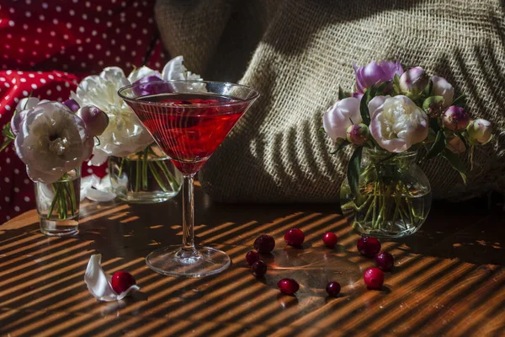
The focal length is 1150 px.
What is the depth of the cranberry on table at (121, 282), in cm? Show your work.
Opposite edges: (112, 289), (132, 275)
Physical size ≈ 2.0 cm
Apparent size = sqrt((132 - 112)^2 + (289 - 275)^2) = 24 px
Depth = focal length * physical size / apparent size = 1150 * 2.0 / 24 = 95.8 cm
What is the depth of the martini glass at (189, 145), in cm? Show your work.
Opposite edges: (188, 80), (188, 276)
Physical size ≈ 17.3 cm
Apparent size = 276 - 80 = 196 px
Depth = focal length * physical size / apparent size = 1150 * 17.3 / 196 = 101.5 cm
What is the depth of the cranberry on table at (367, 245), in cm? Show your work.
Opposite edges: (356, 246), (381, 246)
Physical size ≈ 2.2 cm
Apparent size = 381 - 356 = 25 px
Depth = focal length * physical size / apparent size = 1150 * 2.2 / 25 = 101.2 cm
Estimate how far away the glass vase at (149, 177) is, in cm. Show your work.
Opposite edges: (108, 174), (181, 174)
Physical size ≈ 7.5 cm
Apparent size = 181 - 108 = 73 px
Depth = focal length * physical size / apparent size = 1150 * 7.5 / 73 = 118.2 cm
